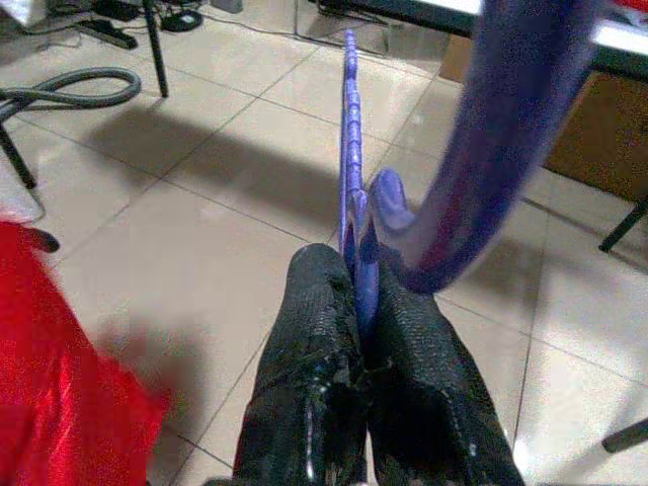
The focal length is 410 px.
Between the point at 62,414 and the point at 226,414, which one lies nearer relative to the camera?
the point at 62,414

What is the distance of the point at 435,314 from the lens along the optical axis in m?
0.067

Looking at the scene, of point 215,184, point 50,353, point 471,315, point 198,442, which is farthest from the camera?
point 215,184

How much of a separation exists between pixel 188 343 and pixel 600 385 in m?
0.888

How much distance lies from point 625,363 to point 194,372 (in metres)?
0.937

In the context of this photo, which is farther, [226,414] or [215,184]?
[215,184]

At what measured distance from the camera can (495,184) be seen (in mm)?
48

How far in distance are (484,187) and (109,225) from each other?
1.180 metres

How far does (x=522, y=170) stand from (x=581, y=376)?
1031 mm

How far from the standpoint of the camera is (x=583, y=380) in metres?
0.865

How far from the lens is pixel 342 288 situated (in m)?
0.070

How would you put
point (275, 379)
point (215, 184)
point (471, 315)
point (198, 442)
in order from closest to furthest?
point (275, 379)
point (198, 442)
point (471, 315)
point (215, 184)

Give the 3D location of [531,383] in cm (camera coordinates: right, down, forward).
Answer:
(44.6, 30.8, 85.5)

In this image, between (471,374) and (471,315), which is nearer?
(471,374)

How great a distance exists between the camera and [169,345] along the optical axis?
0.862 metres

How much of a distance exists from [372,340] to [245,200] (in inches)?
43.25

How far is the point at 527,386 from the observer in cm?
85.2

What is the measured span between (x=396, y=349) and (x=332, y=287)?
0.015m

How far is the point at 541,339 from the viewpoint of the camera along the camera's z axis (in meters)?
0.916

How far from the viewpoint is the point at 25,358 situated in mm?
289

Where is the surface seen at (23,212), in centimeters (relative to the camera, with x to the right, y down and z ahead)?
(-77.7, -6.9, 105.3)

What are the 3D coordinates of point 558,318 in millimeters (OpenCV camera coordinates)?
(559, 189, 950)

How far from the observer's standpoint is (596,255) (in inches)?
42.16
